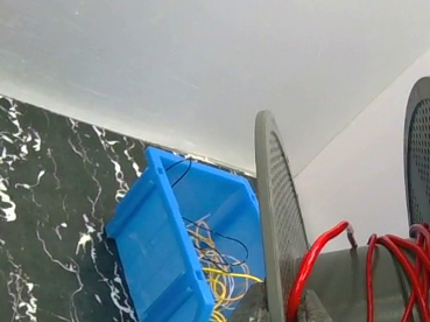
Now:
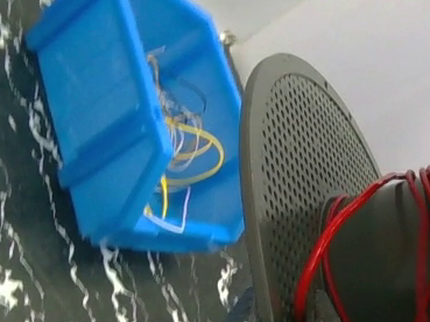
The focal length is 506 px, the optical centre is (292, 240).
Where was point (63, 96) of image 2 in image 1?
[137, 267]
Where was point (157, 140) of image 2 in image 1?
[200, 295]
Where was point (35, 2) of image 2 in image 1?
[113, 200]
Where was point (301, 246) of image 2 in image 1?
moved
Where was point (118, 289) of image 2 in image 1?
out of view
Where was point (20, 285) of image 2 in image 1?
out of view
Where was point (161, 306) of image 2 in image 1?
out of view
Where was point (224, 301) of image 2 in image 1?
out of view
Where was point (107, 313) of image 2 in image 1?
out of view
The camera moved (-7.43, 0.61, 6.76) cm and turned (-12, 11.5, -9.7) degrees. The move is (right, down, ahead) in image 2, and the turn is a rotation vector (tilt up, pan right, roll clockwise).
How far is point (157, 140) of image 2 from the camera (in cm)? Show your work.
Match in image 1: (200, 295)
Lens distortion: small
Without the rotation = (200, 295) rotated by (12, -11.5, 9.7) degrees = (90, 162)
Shift in x = 90 − 157 = -67 px
Pixels from centre = 90 − 292 = -202 px
Depth = (focal length × move right − pixels from centre × move ahead) / shift = (506 × (-7.43) − (-202) × 6.76) / (-67) = (-3759.58 − (-1365.52)) / (-67) = -2394.06 / (-67) = 35.7 cm
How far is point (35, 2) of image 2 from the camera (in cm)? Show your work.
Match in image 1: (113, 200)
Lens distortion: small
Without the rotation = (113, 200) rotated by (12, -11.5, 9.7) degrees = (-3, 36)
Shift in x = -3 − 35 = -38 px
Pixels from centre = -3 − 292 = -295 px
Depth = (focal length × move right − pixels from centre × move ahead) / shift = (506 × (-7.43) − (-295) × 6.76) / (-38) = (-3759.58 − (-1994.2)) / (-38) = -1765.38 / (-38) = 46.5 cm
